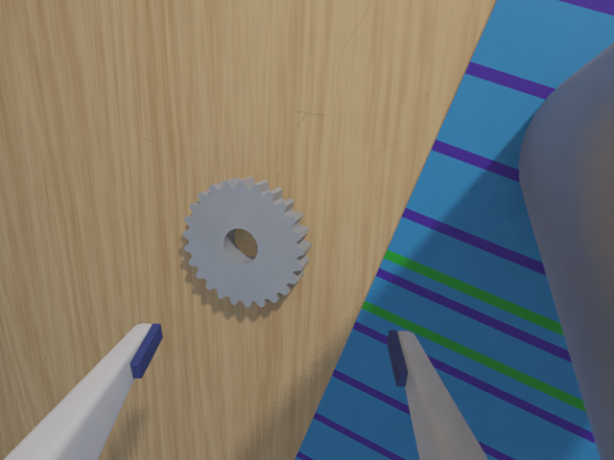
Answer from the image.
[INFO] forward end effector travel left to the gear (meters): 0.04
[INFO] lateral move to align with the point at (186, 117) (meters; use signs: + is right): -0.04
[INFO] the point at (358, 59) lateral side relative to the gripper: right
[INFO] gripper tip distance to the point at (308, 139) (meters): 0.07
